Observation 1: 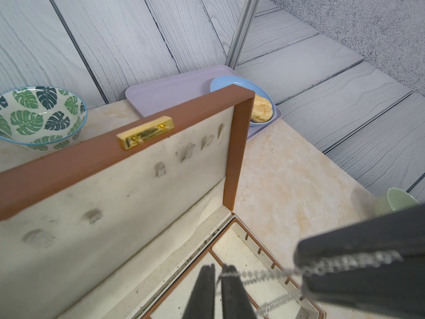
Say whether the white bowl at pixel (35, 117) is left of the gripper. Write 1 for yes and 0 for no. 1
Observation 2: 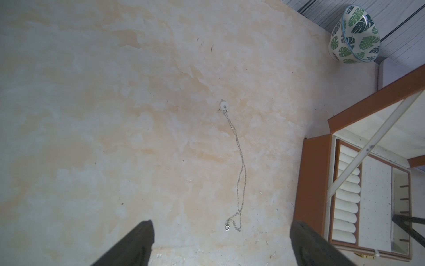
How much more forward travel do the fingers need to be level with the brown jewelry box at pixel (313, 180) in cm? Roughly 14.2 cm.
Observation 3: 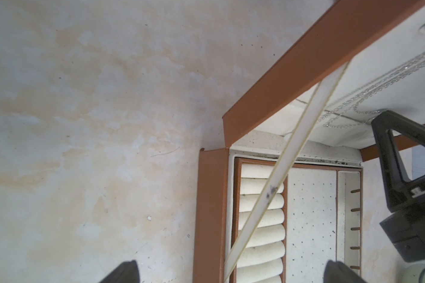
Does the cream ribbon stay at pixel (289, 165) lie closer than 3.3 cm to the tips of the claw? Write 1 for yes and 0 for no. 0
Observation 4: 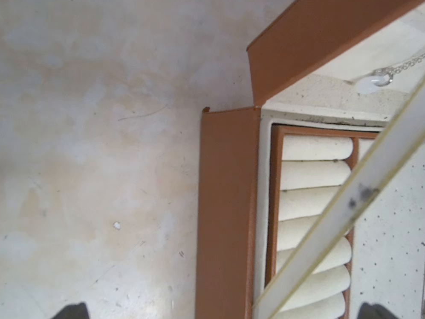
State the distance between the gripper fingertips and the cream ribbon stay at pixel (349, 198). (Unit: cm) Roughly 5.6 cm.
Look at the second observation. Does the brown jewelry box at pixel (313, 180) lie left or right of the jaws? Right.
